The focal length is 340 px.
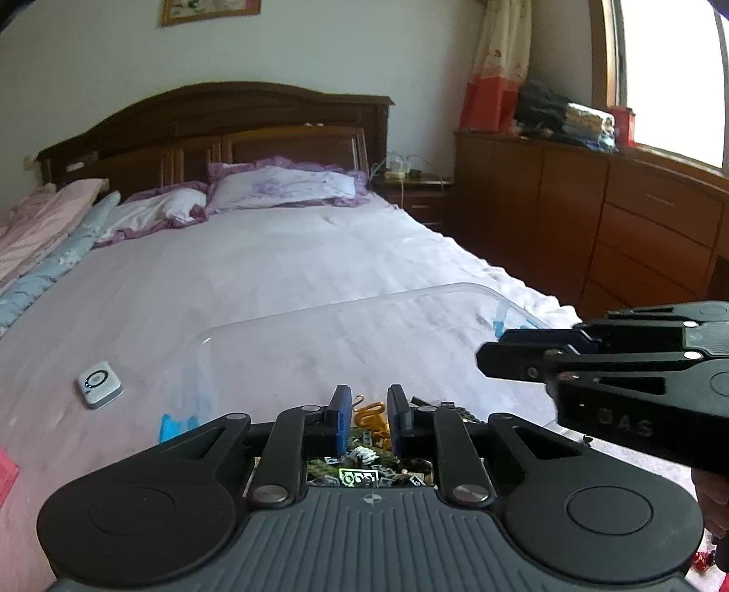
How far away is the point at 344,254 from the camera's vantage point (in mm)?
813

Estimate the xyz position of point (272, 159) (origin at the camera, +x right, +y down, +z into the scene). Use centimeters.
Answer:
(-50.0, -75.6, 150.6)

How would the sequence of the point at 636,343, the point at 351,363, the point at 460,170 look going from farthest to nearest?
the point at 460,170 > the point at 351,363 > the point at 636,343

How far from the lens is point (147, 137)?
130.0cm

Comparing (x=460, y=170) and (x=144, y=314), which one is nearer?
(x=144, y=314)

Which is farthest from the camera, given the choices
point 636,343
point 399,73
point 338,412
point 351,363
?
point 399,73

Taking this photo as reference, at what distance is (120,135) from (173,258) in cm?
118.1

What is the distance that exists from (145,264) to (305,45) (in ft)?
4.78

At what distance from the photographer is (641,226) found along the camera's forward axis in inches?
35.93

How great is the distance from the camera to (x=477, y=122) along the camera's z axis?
1.71m

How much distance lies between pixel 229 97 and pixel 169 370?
1.59m

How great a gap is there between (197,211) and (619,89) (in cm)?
216.7

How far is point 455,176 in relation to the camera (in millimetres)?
1959

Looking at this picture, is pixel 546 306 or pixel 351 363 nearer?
pixel 351 363

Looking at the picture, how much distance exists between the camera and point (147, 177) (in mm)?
1334

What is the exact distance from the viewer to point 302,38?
1.36m

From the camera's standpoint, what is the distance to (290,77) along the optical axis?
57.23 inches

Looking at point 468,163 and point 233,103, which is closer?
point 233,103

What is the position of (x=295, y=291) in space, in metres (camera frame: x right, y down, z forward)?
(-0.147, -0.040, 0.628)

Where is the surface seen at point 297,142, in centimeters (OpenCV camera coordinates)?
(-38.9, -86.3, 154.7)

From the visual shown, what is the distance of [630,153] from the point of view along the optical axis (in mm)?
1161

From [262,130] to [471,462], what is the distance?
5.928 ft

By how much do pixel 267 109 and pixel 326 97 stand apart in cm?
32.0
